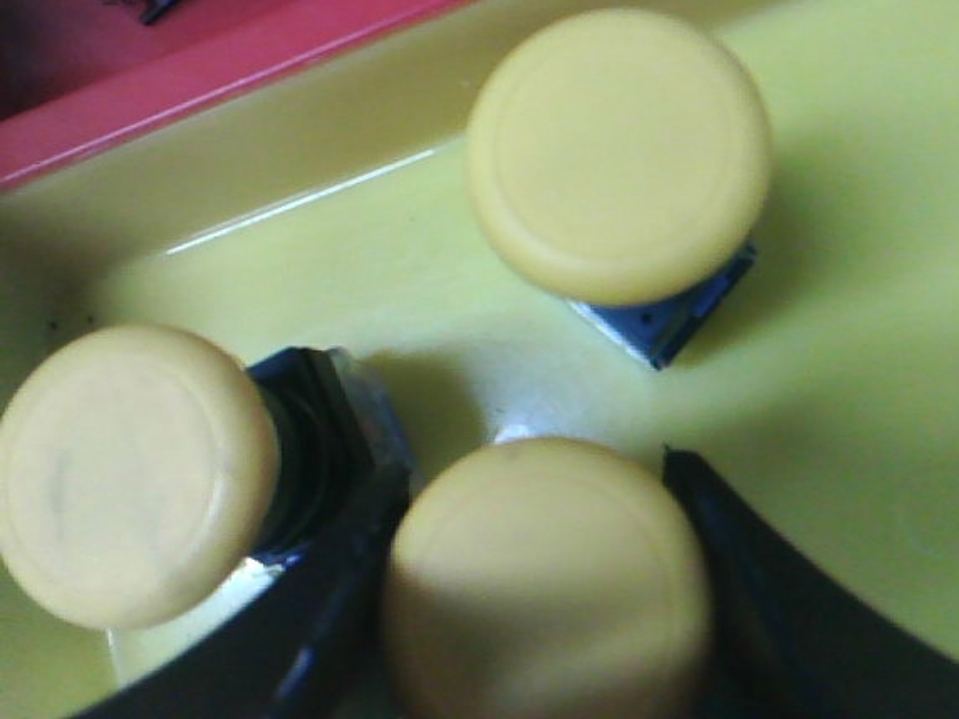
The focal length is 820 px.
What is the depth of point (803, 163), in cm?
17.5
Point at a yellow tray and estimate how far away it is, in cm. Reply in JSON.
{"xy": [877, 387], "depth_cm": 16.4}
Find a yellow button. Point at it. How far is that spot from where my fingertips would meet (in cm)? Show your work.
Where the fingertips would meet: at (551, 524), depth ≈ 11.7 cm
Yellow button: at (139, 458), depth ≈ 10.5 cm
Forward = object depth - fingertip depth = 10.5 - 11.7 = -1.2 cm
Right of the fingertips ≈ -5.2 cm
Down from the fingertips ≈ -1.2 cm
Distance = √(forward² + right² + down²) = √((-1.2)² + (-5.2)² + (-1.2)²) = 5.5 cm
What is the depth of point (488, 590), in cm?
8.5
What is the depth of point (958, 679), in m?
0.064
